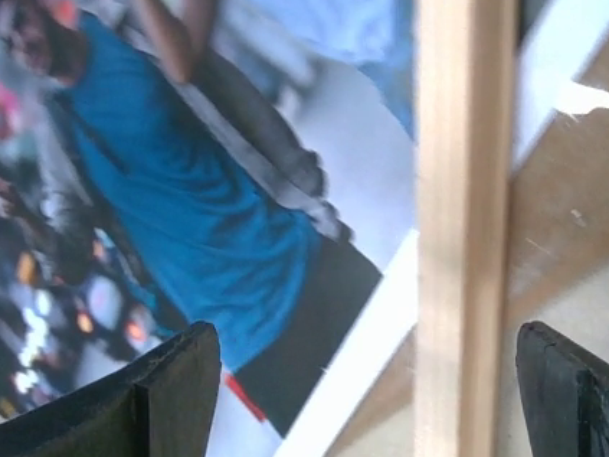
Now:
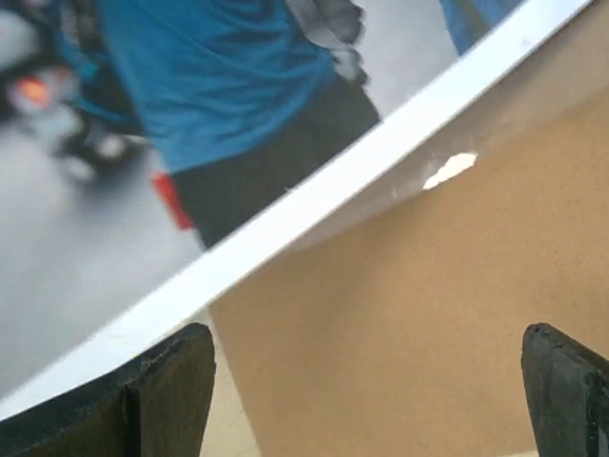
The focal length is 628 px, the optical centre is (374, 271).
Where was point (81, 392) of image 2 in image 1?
on the gripper
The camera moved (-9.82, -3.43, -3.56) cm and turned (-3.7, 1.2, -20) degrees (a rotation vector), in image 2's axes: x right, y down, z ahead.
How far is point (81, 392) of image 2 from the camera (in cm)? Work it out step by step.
Match in image 1: it moves with the camera, so can't triangulate
Depth ≈ 9.8 cm
